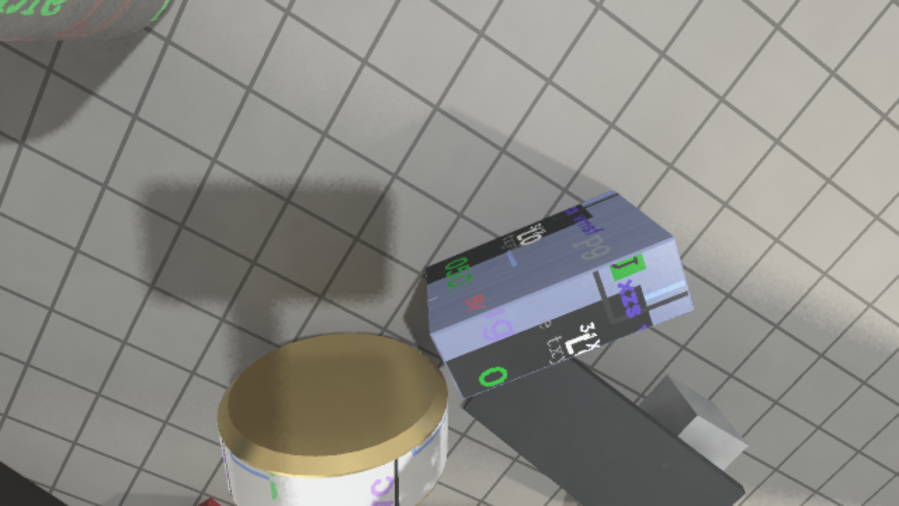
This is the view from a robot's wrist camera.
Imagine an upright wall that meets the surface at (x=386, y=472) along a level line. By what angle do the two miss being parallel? ~60°
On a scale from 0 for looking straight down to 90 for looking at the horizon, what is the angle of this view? ~22°
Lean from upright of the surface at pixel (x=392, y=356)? ~0°
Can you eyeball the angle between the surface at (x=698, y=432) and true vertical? ~90°
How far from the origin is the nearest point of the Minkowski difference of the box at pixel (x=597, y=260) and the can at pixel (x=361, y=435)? ~0.8 centimeters
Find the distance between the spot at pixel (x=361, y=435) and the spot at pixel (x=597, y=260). ~9.7 centimeters
